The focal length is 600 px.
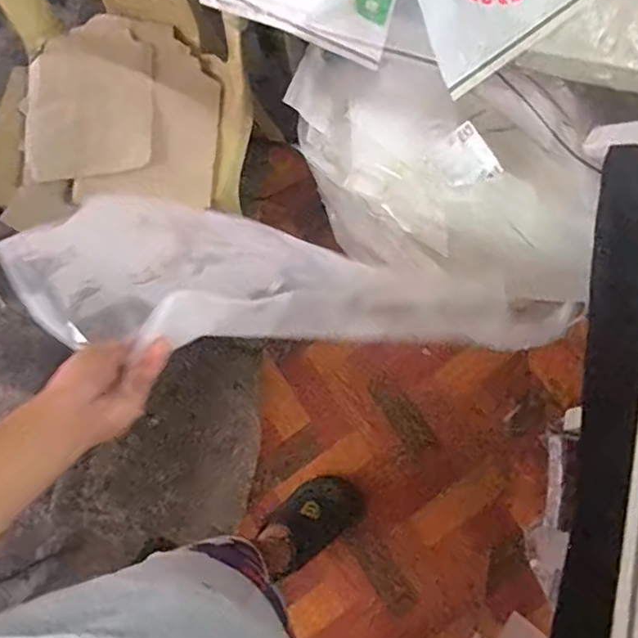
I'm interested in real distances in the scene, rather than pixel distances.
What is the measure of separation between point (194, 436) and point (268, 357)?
24.3 cm

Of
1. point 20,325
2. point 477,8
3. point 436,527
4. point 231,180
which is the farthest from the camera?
point 20,325

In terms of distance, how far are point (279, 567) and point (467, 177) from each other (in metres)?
0.848

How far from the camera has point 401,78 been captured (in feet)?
3.121

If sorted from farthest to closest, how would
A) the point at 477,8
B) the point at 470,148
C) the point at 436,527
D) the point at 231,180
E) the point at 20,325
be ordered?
the point at 20,325 → the point at 436,527 → the point at 231,180 → the point at 470,148 → the point at 477,8

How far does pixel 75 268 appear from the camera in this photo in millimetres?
589

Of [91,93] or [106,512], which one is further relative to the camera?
[106,512]

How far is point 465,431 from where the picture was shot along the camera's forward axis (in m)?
1.315

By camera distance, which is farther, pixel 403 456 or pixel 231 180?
pixel 403 456

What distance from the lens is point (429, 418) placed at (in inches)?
52.41

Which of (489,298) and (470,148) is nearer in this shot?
(489,298)

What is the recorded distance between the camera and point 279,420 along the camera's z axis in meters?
1.379

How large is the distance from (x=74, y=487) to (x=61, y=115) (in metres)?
0.794

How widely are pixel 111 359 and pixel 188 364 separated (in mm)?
855

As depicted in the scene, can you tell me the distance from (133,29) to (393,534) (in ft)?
3.564

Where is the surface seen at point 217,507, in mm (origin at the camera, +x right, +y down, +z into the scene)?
(-218, 411, 1335)

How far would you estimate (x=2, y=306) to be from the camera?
5.142ft

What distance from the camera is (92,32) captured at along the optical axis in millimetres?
1075

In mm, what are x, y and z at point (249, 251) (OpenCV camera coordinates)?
(-67, -65, 582)

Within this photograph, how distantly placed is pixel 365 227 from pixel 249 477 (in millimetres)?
690

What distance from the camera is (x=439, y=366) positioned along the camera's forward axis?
1346 millimetres

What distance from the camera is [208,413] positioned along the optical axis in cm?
139.6

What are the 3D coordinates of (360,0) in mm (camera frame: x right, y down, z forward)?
(47, -356, 663)
